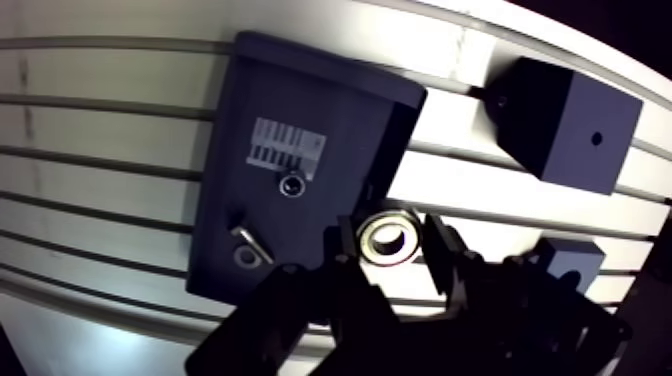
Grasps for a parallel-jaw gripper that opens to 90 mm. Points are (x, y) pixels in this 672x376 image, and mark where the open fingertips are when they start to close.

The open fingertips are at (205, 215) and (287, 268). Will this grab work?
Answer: No

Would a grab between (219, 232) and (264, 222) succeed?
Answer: Yes

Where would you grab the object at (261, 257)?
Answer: [[216, 240], [288, 230]]

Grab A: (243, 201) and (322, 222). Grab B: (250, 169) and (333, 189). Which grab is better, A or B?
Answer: B

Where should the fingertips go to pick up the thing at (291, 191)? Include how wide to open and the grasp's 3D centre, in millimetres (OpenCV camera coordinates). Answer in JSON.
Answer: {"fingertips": [[264, 178], [320, 181]], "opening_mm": 41, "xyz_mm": [-21, -9, 280]}

